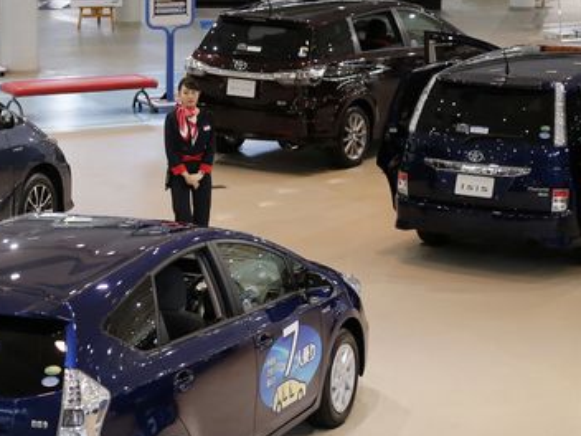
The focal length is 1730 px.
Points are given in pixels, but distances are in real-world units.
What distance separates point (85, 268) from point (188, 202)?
491 cm

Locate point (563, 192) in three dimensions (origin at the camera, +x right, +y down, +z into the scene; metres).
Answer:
(1.88, -0.17, 12.03)

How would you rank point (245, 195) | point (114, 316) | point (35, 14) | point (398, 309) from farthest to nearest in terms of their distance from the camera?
point (35, 14) > point (245, 195) > point (398, 309) > point (114, 316)

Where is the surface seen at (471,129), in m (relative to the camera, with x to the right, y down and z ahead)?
(1.27, -0.62, 12.31)

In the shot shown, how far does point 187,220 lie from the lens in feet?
40.2

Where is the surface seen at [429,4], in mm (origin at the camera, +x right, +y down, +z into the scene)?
(2343, -3600, 29369)

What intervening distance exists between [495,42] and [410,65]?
848 cm

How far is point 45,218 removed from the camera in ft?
27.4

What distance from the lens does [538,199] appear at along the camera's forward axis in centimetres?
1206

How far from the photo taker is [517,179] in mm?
12072

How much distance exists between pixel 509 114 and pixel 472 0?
63.3 ft

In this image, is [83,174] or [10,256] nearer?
[10,256]

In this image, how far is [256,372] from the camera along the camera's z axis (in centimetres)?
794

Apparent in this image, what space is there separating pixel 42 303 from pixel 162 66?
1557cm

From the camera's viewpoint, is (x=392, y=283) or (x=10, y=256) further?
(x=392, y=283)

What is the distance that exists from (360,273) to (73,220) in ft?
14.4

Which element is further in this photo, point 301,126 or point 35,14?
point 35,14

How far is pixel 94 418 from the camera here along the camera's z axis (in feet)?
21.8

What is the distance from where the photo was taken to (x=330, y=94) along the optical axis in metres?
15.8

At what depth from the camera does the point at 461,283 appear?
1217 cm

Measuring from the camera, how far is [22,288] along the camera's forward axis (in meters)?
7.02

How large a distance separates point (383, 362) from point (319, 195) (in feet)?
16.2

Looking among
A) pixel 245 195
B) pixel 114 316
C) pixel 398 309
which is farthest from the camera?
pixel 245 195
